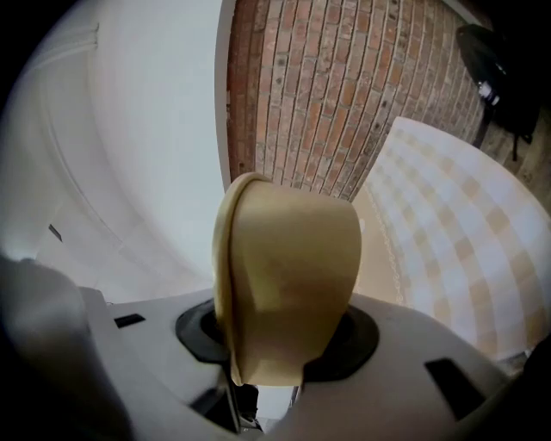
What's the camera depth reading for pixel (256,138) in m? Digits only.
0.624
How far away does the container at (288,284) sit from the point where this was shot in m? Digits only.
0.059
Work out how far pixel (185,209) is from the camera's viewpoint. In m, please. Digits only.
0.973
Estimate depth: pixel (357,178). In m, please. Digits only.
0.638
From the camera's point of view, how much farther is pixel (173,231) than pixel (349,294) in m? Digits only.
1.294
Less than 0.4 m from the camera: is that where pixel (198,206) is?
no
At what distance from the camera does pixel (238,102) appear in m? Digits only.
0.506
